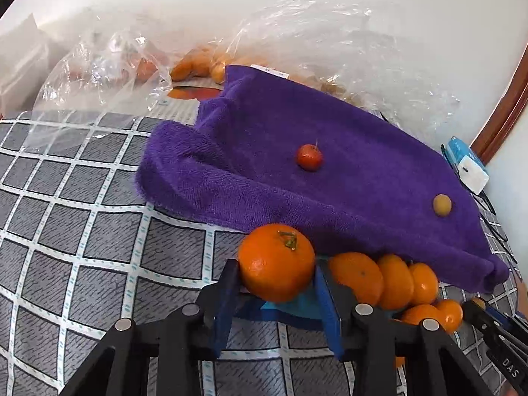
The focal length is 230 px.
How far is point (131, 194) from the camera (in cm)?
13.2
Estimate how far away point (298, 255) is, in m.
0.108
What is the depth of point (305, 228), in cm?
13.7
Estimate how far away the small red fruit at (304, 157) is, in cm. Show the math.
True size ≈ 2.4 cm
Edge pixels: (295, 159), (322, 156)
Size in pixels = sqrt((322 - 295)^2 + (159 - 156)^2) = 27 px
Depth = focal length * true size / size in pixels = 230 * 2.4 / 27 = 20.4 cm
